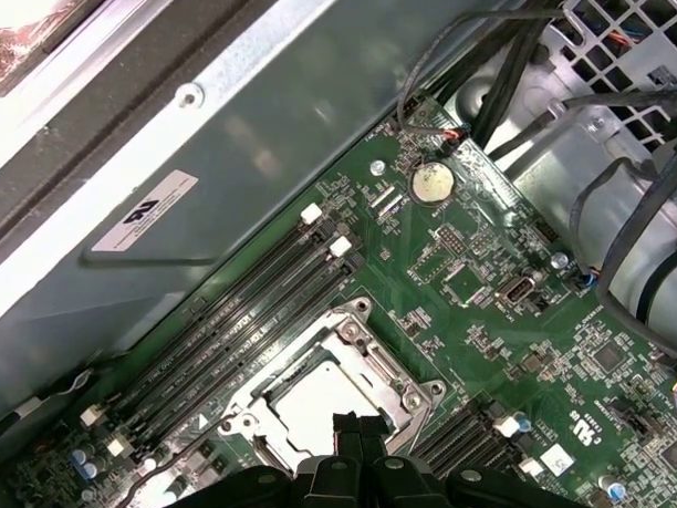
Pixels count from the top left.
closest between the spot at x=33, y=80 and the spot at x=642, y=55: spot at x=642, y=55
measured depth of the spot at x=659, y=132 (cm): 20.5
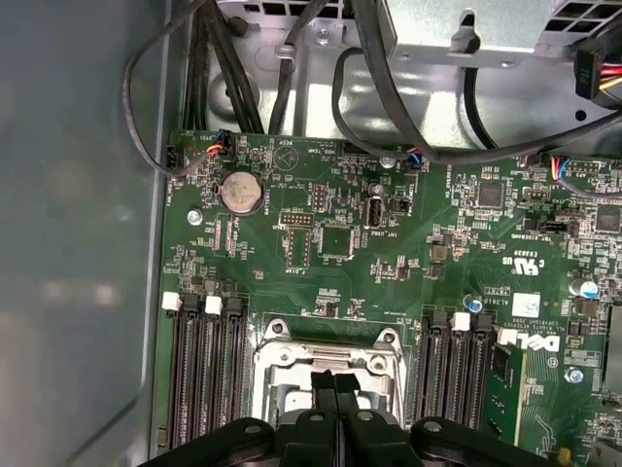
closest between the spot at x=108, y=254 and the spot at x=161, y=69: spot at x=108, y=254
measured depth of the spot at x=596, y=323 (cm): 18.7
